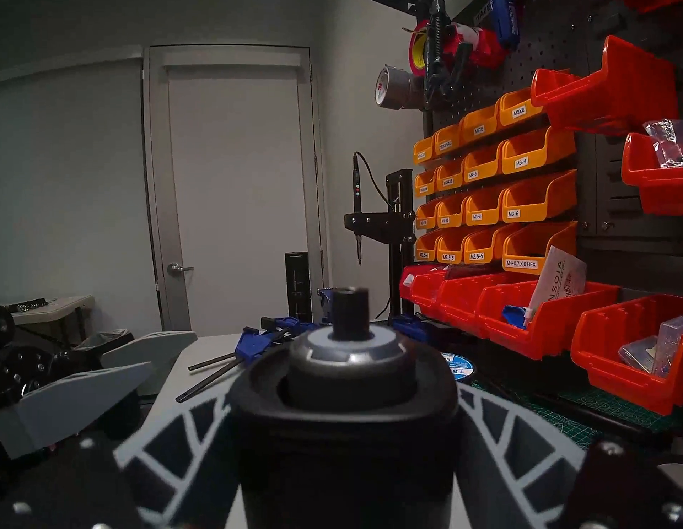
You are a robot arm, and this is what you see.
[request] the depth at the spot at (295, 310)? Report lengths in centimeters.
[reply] About 84.1 centimeters.
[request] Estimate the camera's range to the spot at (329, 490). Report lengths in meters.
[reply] Roughly 0.071 meters from the viewpoint.
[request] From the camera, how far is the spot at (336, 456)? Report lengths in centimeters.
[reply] It's 7.0 centimeters away.
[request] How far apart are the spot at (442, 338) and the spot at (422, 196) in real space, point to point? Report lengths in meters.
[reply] Best guess: 0.342 meters.
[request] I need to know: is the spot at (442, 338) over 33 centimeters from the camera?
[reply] yes
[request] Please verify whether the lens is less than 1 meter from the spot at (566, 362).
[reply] yes
